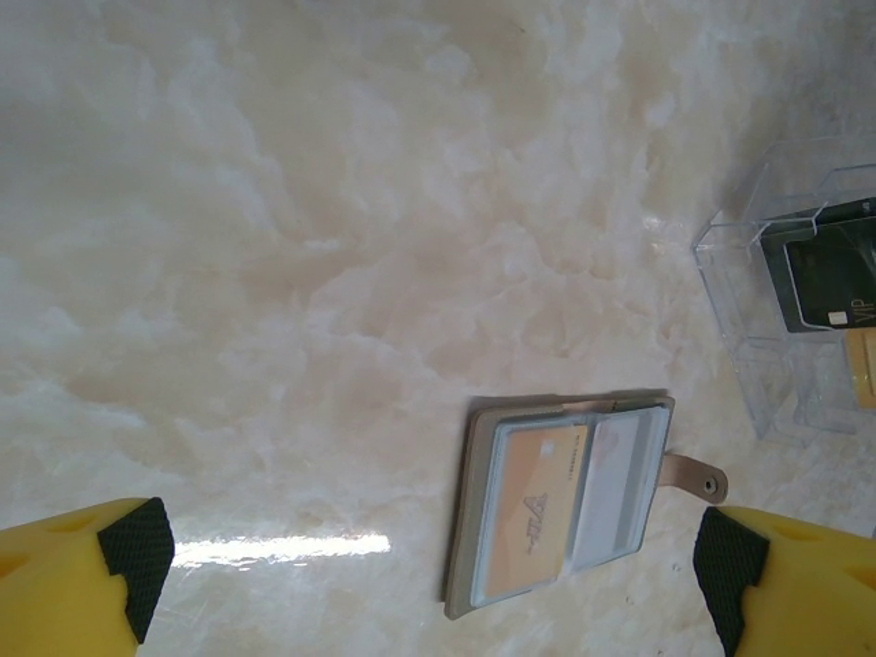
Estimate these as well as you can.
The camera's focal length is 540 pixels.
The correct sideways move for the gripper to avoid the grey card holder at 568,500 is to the left.
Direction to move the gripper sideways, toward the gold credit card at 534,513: right.
